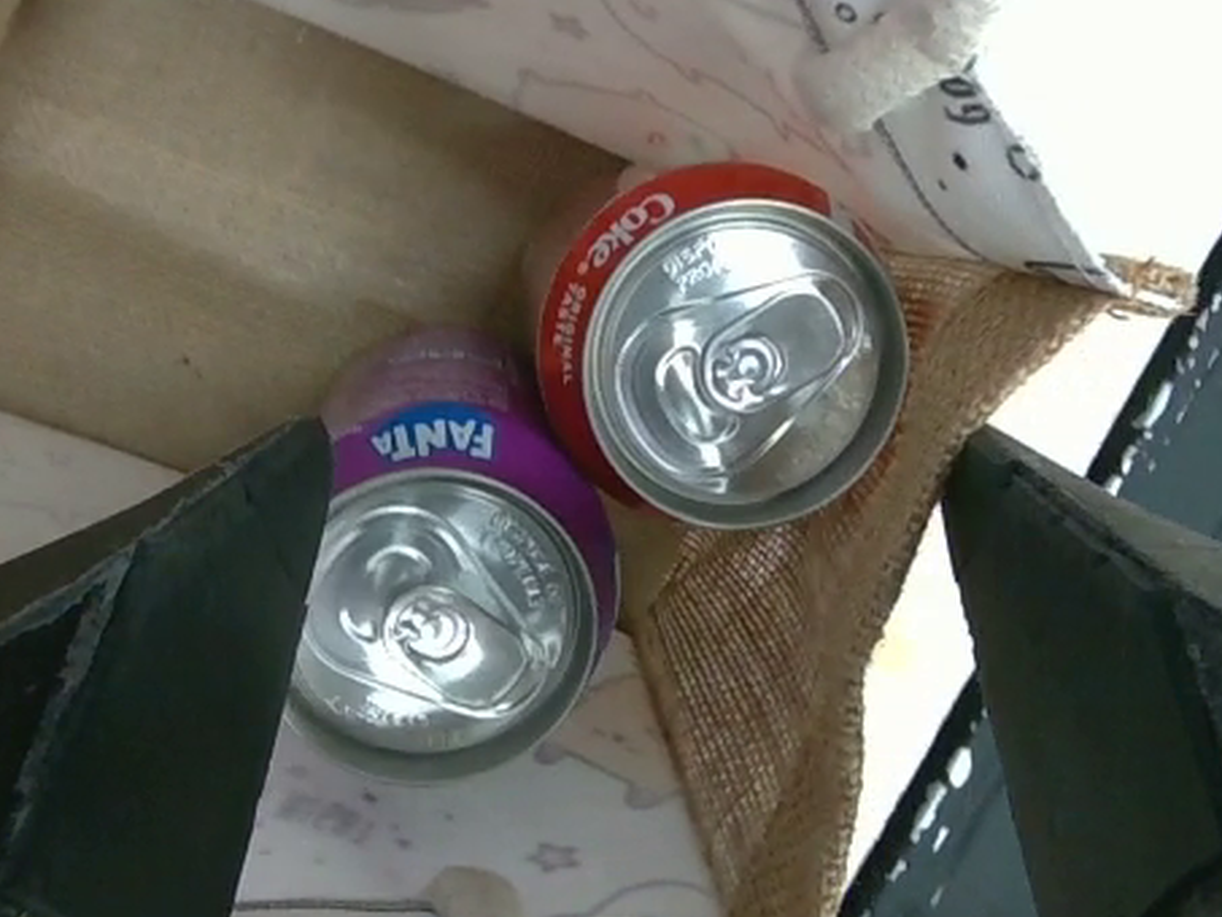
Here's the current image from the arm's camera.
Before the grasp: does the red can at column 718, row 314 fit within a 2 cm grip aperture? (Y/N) N
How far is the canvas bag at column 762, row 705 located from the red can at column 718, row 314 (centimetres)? I get 8.2 cm.
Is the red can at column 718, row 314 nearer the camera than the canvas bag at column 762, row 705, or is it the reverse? the red can
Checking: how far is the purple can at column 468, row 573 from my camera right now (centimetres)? Depth: 16.8 cm.
